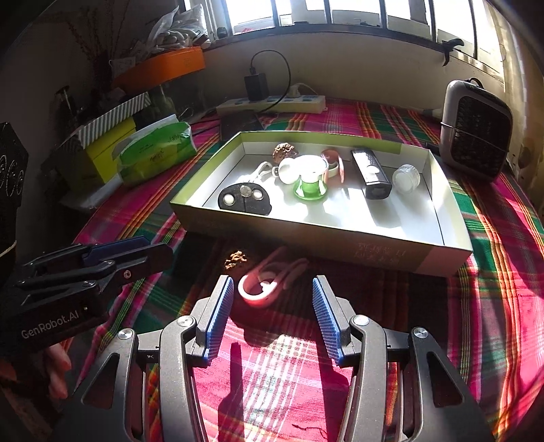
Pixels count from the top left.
What distance separates the spot at pixel (241, 320) from the spot at pixel (309, 281), in cm? Return JSON.
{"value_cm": 5.5}

What is the depth value of the spot at pixel (430, 166), in cm? Return JSON.
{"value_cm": 17.6}

Let me know the depth of the spot at pixel (128, 317). [cm] Return JSON.
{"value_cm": 13.7}

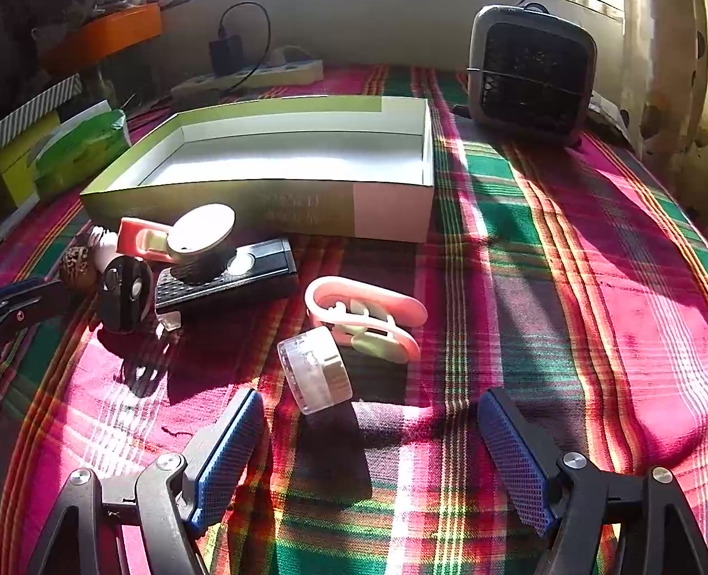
What distance separates the spot at pixel (338, 553) from the spot at pixel (357, 532), in cm? Return JSON.
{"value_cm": 1.0}

What is the depth value of the spot at pixel (279, 193), in cm? Return JSON.
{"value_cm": 16.3}

Let me know the depth of the spot at pixel (296, 457). [cm] Return JSON.
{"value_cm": 10.6}

